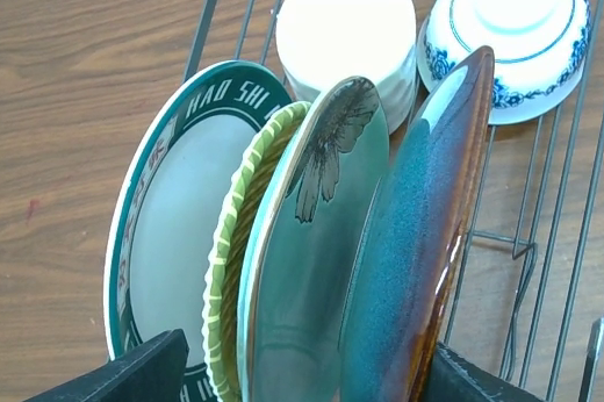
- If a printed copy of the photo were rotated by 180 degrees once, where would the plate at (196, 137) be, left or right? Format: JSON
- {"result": "right"}
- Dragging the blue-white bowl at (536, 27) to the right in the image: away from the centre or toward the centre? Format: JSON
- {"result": "away from the centre"}
